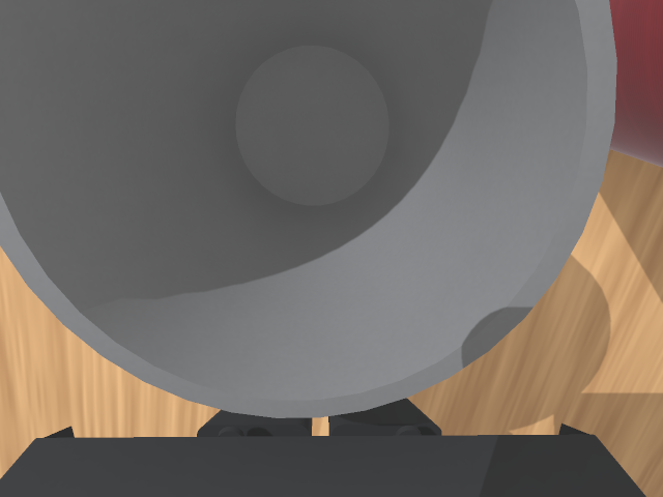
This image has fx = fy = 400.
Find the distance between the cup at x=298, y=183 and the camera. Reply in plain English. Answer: The cup at x=298, y=183 lies at roughly 0.118m from the camera.
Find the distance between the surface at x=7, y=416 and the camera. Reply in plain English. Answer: The surface at x=7, y=416 lies at roughly 0.150m from the camera.
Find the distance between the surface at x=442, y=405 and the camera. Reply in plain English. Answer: The surface at x=442, y=405 lies at roughly 0.149m from the camera.
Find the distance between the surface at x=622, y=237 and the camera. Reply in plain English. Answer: The surface at x=622, y=237 lies at roughly 0.128m from the camera.
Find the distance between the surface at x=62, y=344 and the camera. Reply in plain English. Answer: The surface at x=62, y=344 lies at roughly 0.140m from the camera.
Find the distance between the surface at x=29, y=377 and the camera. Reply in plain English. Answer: The surface at x=29, y=377 lies at roughly 0.144m from the camera.
